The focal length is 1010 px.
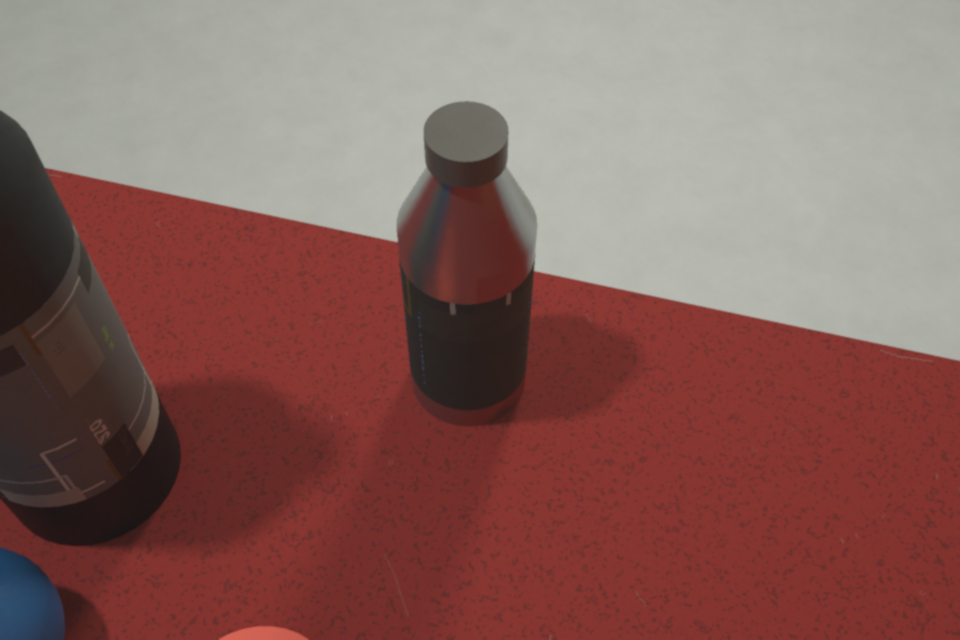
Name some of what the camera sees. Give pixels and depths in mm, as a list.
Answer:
- bottle [467,269]: 375 mm

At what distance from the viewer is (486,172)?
351 millimetres

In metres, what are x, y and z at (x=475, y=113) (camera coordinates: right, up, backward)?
(-0.002, 0.073, -0.357)

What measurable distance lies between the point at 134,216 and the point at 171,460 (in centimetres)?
16.1

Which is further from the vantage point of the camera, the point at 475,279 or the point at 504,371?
the point at 504,371

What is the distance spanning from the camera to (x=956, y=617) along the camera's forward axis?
1.371 feet

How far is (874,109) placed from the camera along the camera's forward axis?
1588 mm

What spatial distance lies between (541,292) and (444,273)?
0.144 m

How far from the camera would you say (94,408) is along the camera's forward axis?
371 millimetres

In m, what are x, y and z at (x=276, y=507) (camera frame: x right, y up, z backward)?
(-0.090, -0.083, -0.445)

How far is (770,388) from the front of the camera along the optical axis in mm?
482

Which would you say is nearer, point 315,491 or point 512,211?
point 512,211

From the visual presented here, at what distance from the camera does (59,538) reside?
1.405 feet

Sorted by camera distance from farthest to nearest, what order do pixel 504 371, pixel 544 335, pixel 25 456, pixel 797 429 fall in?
pixel 544 335, pixel 797 429, pixel 504 371, pixel 25 456

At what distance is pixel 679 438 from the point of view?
1.528ft

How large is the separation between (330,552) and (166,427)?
0.295 ft

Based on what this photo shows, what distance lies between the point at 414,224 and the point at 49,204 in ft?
0.414

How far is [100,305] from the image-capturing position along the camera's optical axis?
36.0cm
